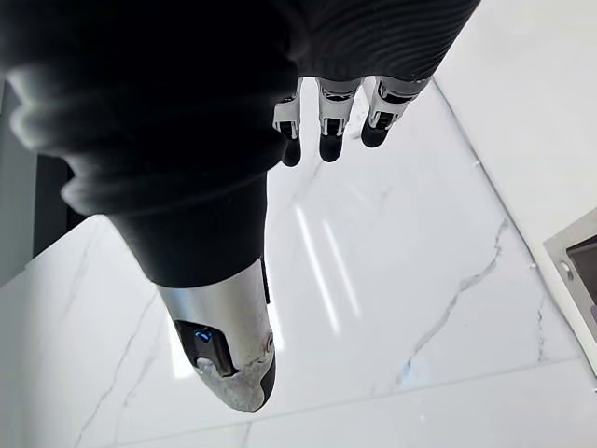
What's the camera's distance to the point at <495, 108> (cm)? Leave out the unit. 46.8
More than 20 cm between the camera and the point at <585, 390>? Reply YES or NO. YES
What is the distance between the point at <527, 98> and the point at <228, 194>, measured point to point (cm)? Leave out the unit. 52.4
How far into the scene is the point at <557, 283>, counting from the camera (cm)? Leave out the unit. 42.9
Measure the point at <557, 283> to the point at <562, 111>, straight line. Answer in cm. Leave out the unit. 25.2
